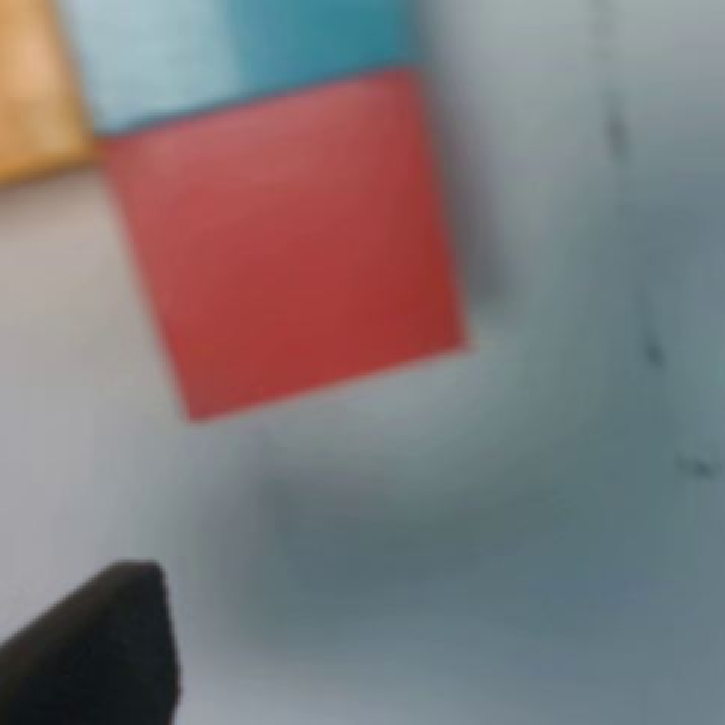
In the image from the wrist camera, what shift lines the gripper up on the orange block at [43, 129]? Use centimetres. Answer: Left 5.9 cm; up 5.6 cm.
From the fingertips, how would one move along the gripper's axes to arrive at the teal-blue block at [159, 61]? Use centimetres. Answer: Left 4.4 cm; up 6.4 cm; forward 2.8 cm.
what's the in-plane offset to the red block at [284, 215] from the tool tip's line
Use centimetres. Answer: Left 2.9 cm; up 4.4 cm.
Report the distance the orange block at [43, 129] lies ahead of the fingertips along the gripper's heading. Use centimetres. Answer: 2.5 cm.
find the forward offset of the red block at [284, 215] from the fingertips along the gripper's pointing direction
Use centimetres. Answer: 2.8 cm.
